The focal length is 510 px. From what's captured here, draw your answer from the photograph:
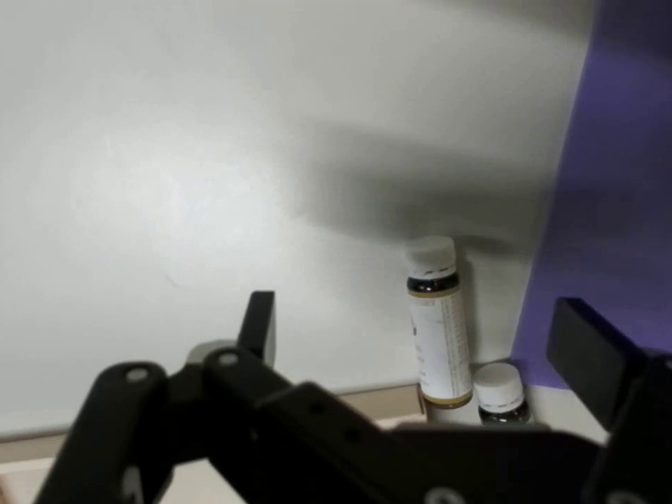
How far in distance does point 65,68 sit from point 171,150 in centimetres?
5.9

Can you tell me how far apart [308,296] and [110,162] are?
115 millimetres

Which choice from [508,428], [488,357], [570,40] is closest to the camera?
[508,428]

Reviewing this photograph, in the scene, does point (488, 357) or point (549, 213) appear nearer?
point (549, 213)

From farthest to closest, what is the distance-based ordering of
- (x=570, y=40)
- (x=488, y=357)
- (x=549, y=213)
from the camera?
(x=488, y=357), (x=549, y=213), (x=570, y=40)

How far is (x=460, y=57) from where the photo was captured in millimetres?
219

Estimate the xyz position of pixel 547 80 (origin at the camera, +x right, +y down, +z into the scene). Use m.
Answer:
(0.089, -0.072, 0.220)

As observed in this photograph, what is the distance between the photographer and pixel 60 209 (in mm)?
249

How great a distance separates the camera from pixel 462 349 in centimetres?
23.9

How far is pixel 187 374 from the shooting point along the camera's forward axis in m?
0.117

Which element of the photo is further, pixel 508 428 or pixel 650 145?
pixel 650 145

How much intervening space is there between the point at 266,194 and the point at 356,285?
62 mm

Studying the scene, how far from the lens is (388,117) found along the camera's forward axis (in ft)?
0.748

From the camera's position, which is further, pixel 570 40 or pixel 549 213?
pixel 549 213

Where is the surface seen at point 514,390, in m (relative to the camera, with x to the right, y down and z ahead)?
(0.083, 0.065, 0.243)

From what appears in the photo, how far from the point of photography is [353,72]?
0.223m

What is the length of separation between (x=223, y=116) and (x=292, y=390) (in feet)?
0.546

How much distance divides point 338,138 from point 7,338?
0.207 metres

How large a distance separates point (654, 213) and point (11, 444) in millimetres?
354

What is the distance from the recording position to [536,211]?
236 millimetres

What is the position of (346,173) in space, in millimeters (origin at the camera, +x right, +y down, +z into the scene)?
(5, -36, 236)

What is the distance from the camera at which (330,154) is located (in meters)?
0.234

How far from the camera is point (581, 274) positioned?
242 millimetres
